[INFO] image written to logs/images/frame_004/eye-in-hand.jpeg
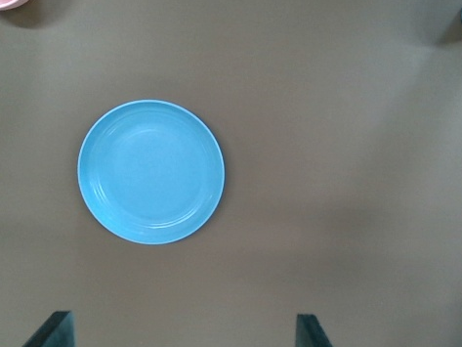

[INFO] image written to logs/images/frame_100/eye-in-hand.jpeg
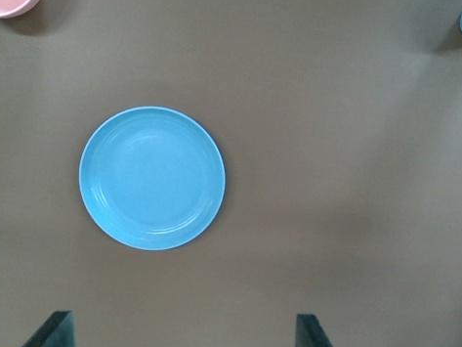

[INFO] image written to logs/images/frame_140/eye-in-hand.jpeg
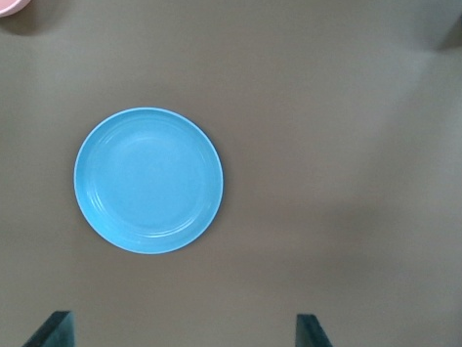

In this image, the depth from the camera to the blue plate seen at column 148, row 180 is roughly 0.52 m.
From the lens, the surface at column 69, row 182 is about 0.52 m away.
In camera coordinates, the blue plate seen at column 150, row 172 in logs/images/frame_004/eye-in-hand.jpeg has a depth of 0.53 m.
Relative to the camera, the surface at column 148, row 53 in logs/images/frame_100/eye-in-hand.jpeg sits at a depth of 0.51 m.
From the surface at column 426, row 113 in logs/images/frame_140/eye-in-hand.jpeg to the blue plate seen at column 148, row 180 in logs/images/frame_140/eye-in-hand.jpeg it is 0.39 m.
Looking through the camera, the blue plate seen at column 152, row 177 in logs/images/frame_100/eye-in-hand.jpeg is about 0.53 m away.
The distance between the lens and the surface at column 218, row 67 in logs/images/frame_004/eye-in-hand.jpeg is 0.52 m.
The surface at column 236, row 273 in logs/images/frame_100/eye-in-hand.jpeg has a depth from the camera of 0.56 m.
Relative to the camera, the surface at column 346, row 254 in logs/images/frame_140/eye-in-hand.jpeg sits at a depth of 0.56 m.
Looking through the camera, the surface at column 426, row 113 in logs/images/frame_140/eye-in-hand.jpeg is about 0.53 m away.
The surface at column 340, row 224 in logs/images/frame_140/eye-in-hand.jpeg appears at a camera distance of 0.55 m.
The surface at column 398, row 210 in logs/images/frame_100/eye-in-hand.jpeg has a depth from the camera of 0.56 m.
